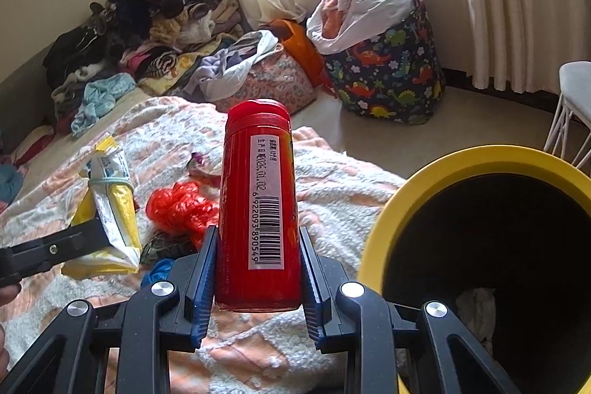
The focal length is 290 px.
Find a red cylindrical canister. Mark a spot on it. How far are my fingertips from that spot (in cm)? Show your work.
Where the fingertips would meet: at (259, 243), depth ≈ 12.9 cm
Red cylindrical canister: at (257, 271), depth ≈ 9.2 cm
Ahead = object depth − fingertip depth = 9.2 − 12.9 = -3.7 cm
Right of the fingertips ≈ -0.1 cm
Down from the fingertips ≈ 0.0 cm
Distance = √(ahead² + right² + down²) = √((-3.7)² + (-0.1)² + 0.0²) = 3.7 cm
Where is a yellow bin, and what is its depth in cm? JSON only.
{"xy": [487, 223], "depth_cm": 22.4}
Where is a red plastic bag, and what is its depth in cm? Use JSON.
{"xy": [178, 209], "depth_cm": 29.5}
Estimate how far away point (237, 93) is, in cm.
137.8
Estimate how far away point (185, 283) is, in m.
0.084
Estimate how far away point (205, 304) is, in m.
0.083
